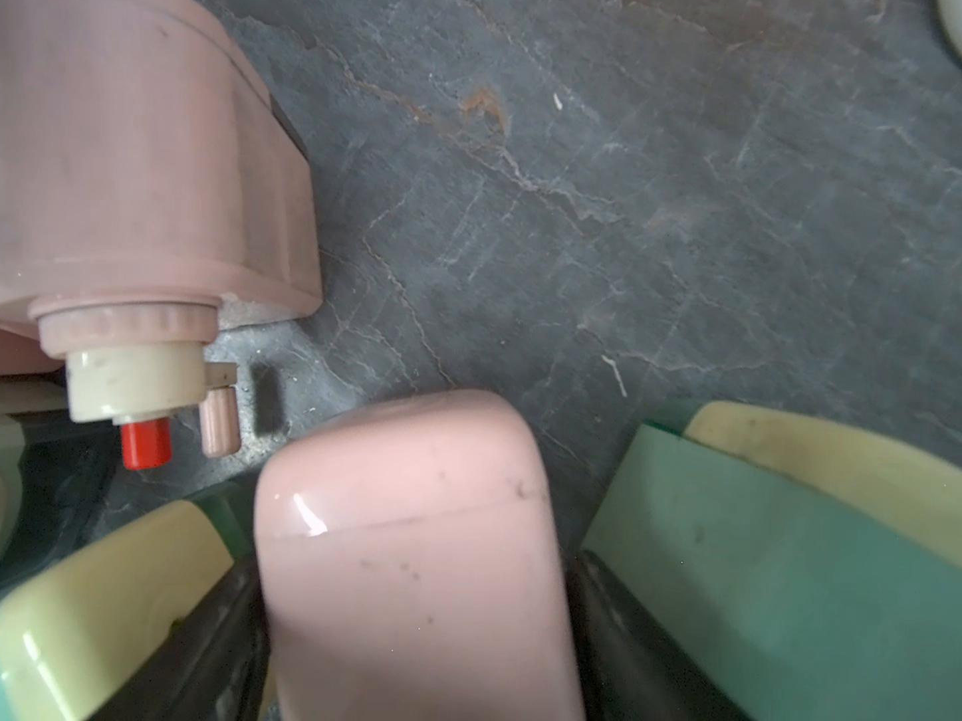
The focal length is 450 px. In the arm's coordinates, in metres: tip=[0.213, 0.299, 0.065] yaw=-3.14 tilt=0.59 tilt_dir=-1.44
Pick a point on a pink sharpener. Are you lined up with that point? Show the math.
Pink sharpener: pixel (415, 546)
Going straight down, the gripper lands at: (420, 574)
Error right in the image ≈ 0.001 m
Error up in the image ≈ 0.013 m
Image right, in the arm's axes = (cos(yaw), sin(yaw)) = (cos(-3.14), sin(-3.14)) = (-1.000, -0.002)
Image up, in the arm's axes = (-sin(yaw), cos(yaw)) = (0.002, -1.000)
Move = error right × image right + error up × image up = 0.001 × (-1.000, -0.002) + 0.013 × (0.002, -1.000) = (-0.001, -0.013) m
Target = tip + move = (0.213, 0.299) + (-0.001, -0.013) = (0.212, 0.286) m
Distance to move = √((-0.001)² + (-0.013)²) = 0.013 m
Lined up (within 0.02 m)? 0.013 < 0.02, so yes
